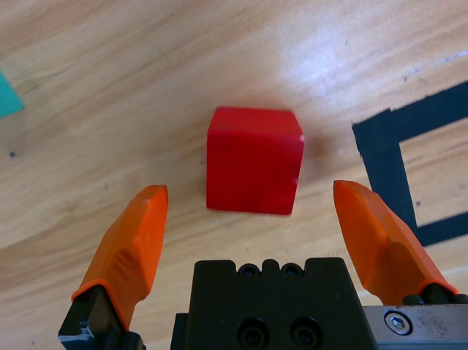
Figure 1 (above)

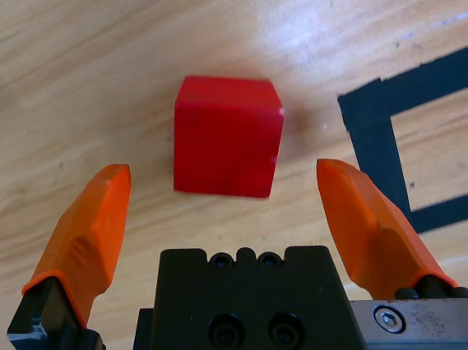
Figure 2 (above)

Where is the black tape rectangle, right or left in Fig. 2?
Right.
